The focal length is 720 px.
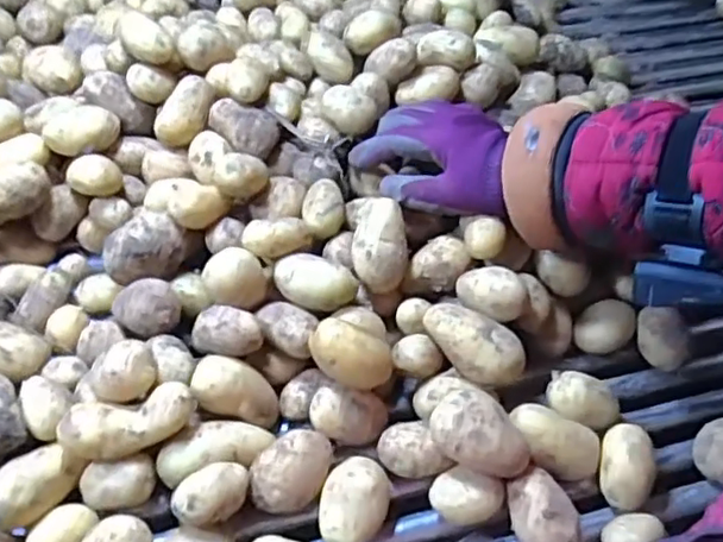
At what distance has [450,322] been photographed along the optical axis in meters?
0.488

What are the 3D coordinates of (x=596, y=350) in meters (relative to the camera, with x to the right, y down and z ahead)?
(0.176, 0.059, 0.540)

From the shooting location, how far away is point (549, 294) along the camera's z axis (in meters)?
0.551

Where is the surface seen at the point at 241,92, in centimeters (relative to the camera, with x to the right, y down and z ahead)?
(-9.1, -13.7, 55.1)

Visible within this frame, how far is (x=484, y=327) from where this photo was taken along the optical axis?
1.592 ft

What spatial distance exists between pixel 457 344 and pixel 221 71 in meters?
0.291

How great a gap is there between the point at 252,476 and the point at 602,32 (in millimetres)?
655

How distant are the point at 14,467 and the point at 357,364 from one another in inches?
8.66

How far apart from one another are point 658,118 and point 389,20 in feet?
0.879

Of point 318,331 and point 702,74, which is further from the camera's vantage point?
point 702,74

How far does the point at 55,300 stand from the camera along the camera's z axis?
1.784 ft

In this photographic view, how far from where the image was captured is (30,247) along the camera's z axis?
0.576 m

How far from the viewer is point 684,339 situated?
53.4 cm

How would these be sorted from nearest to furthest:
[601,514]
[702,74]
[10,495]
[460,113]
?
[10,495] < [601,514] < [460,113] < [702,74]

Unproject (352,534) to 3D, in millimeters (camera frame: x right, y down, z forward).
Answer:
(-6, 163, 447)

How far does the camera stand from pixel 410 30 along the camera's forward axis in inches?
25.12

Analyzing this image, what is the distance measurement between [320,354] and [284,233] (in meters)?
0.092

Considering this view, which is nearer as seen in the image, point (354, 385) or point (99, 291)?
point (354, 385)

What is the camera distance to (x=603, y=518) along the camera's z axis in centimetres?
47.7

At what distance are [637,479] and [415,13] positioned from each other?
16.95 inches

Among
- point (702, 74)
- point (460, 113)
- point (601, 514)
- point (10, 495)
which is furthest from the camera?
point (702, 74)

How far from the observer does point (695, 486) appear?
0.493m

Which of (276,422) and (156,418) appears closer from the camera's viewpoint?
(156,418)
